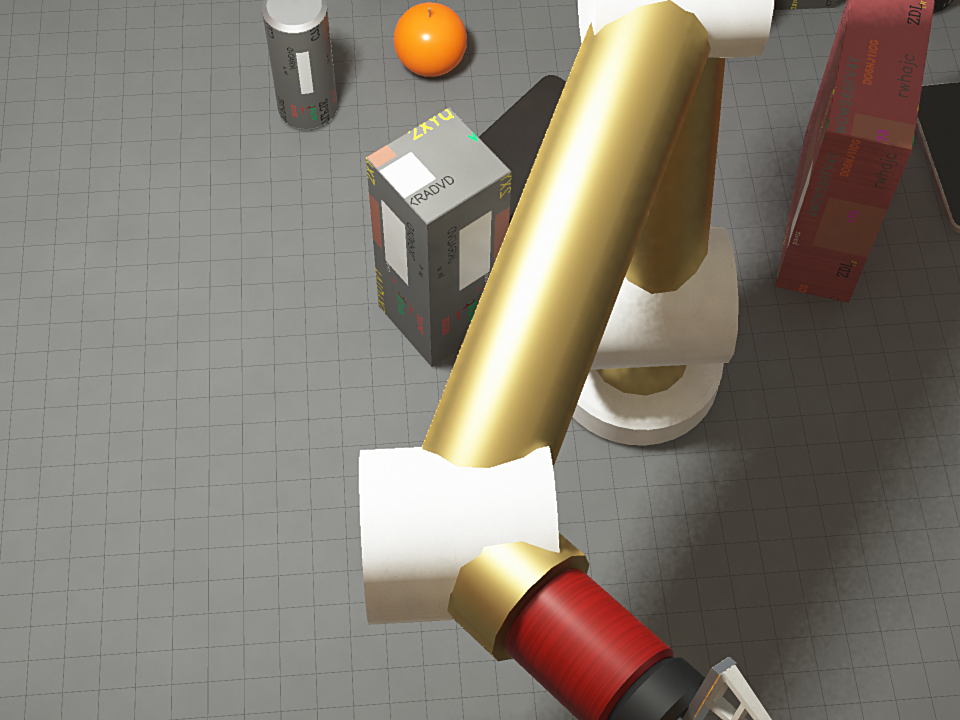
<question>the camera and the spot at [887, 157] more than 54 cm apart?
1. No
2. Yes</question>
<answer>2</answer>
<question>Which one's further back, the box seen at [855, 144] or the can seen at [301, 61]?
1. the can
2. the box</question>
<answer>1</answer>
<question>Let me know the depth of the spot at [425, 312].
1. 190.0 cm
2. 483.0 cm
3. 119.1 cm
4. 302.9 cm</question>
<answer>3</answer>
